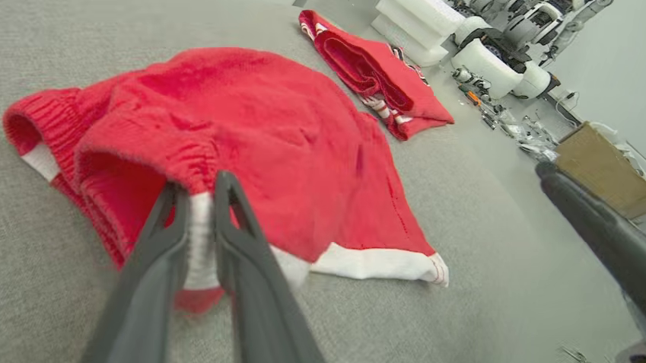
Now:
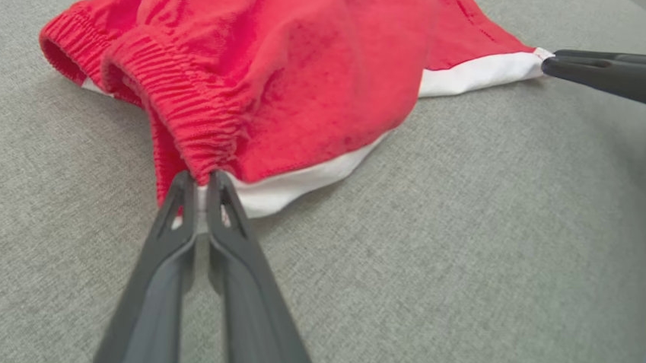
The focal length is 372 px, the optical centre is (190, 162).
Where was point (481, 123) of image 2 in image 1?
[368, 315]
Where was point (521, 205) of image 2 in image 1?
out of view
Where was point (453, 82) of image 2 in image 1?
[358, 267]
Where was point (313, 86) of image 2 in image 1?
hidden
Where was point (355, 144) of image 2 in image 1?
hidden
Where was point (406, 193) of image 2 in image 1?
out of view
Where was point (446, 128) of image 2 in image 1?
[338, 314]
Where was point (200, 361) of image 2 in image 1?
out of view
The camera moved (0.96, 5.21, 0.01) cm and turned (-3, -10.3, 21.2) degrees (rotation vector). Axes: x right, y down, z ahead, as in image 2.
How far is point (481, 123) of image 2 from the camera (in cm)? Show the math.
In image 1: (368, 315)
Lens distortion: small
Without the rotation = (368, 315) rotated by (3, 10.3, -21.2) degrees = (501, 215)
Shift in y = 215 - 123 = 92 px
Pixels from centre = 215 - 162 = 53 px
Depth = (focal length * move down - pixels from centre * move ahead) / shift = (372 * 5.21 - 53 * 0.01) / 92 = (1938.12 - 0.53) / 92 = 1937.59 / 92 = 21.1 cm
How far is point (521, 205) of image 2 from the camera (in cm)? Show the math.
In image 1: out of view, so can't triangulate
Estimated depth ~ 17.4 cm
